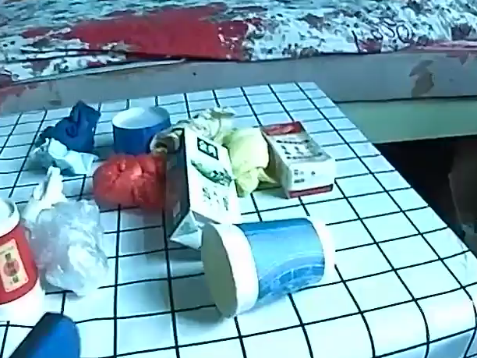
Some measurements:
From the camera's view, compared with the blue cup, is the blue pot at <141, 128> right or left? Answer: Left.
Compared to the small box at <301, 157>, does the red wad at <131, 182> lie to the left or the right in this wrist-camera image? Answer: Left.
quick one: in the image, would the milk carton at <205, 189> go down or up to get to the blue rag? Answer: Up.
